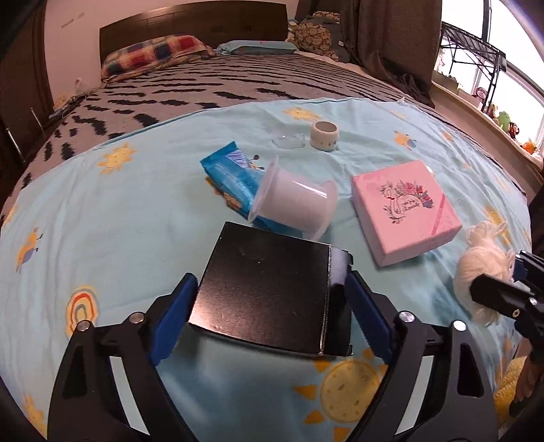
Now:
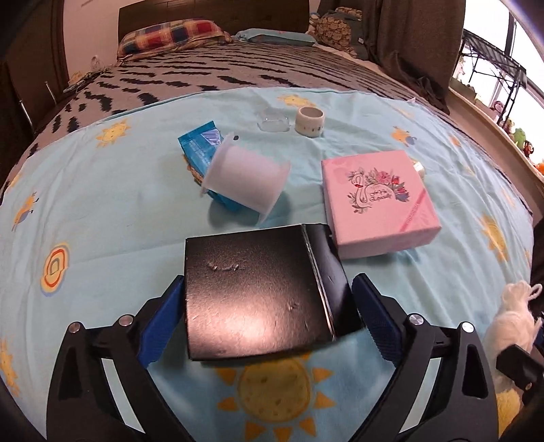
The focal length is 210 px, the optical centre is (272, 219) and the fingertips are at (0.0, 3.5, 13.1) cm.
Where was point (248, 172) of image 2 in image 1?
[301, 197]
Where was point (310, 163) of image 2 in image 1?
[334, 178]
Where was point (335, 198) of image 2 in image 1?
[373, 211]
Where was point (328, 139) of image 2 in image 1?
[345, 152]
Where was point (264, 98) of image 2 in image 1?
[271, 113]
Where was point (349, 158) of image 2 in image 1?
[377, 173]
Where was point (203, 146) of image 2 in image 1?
[233, 169]
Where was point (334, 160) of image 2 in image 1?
[363, 175]
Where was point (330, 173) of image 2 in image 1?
[364, 188]
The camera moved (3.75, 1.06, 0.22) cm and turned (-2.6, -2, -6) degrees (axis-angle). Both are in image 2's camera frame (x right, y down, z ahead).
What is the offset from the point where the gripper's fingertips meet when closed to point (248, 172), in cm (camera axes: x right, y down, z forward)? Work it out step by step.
In image 1: (301, 197)
Lens distortion: small
With the camera's turn undone = (301, 197) rotated by (2.6, 2, 6) degrees = (311, 191)
Shift in x = 311 - 248 = 63 px
Pixels from centre = 311 - 272 = 39 px
Depth = (focal length * move right - pixels from centre * move ahead) / shift = (210 * 3.75 - 39 * 0.22) / 63 = (787.5 - 8.58) / 63 = 778.92 / 63 = 12.4 cm
Right of the camera = (x - centre x) * depth / focal length = (248 - 272) * 12.4 / 210 = -1.4 cm
Down from the camera = (y - centre y) * depth / focal length = (172 - 219) * 12.4 / 210 = -2.8 cm
From the fingertips = (right, down, depth) - fingertips = (-1.4, -2.8, 12.4) - (0.0, 3.5, 13.1) = (-1.4, -6.3, -0.7) cm
Would the fingertips close on that exact spot? no
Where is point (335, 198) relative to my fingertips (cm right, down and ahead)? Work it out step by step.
In image 1: (373, 211)
Lens distortion: too large to triangulate
Depth by eye ~ 13.6 cm
Right of the camera = (x - centre x) * depth / focal length = (335 - 272) * 13.6 / 210 = 4.1 cm
Down from the camera = (y - centre y) * depth / focal length = (198 - 219) * 13.6 / 210 = -1.4 cm
From the fingertips = (right, down, depth) - fingertips = (4.1, -1.4, 13.6) - (0.0, 3.5, 13.1) = (4.1, -4.9, 0.5) cm
Would the fingertips close on that exact spot? no
